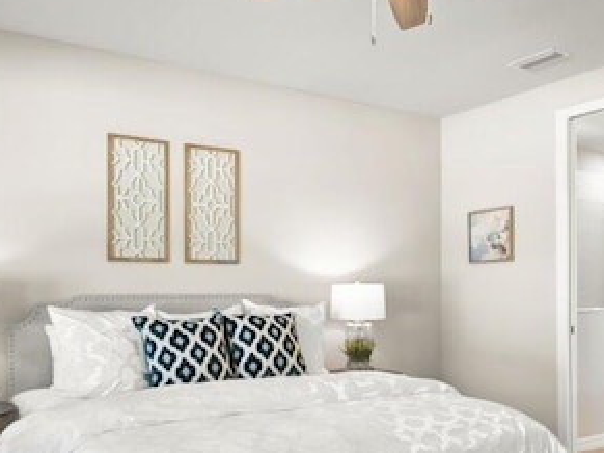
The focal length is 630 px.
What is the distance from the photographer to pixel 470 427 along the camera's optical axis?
8.10 feet

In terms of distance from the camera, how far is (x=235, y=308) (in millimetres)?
3827

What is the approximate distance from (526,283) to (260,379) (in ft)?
8.13

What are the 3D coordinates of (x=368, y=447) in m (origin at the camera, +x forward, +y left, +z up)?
(2.19, -0.24, -0.80)

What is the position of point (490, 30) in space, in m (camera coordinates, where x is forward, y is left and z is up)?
(3.70, -1.07, 1.10)

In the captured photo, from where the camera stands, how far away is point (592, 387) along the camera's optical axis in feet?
15.7

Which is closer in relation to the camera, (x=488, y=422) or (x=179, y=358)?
(x=488, y=422)

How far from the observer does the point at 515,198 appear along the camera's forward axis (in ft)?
15.9

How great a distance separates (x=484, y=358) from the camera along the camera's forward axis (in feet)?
16.3

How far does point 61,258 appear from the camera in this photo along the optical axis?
3.67m

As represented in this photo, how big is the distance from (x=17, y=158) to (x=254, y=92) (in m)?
1.69

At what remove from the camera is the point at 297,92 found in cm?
473

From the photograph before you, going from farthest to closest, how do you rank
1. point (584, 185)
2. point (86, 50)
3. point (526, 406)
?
point (584, 185), point (526, 406), point (86, 50)

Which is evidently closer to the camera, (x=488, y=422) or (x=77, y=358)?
(x=488, y=422)

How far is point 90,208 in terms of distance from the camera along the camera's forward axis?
3790mm

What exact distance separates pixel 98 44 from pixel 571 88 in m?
3.18

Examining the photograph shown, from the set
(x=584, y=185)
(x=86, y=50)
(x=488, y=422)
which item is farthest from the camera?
(x=584, y=185)

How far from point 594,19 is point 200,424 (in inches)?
119

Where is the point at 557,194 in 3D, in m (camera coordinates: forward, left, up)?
(4.55, -1.82, 0.21)

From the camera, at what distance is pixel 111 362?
3104 mm

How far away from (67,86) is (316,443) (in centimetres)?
270

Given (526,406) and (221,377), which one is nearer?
(221,377)

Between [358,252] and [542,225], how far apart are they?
4.48 ft
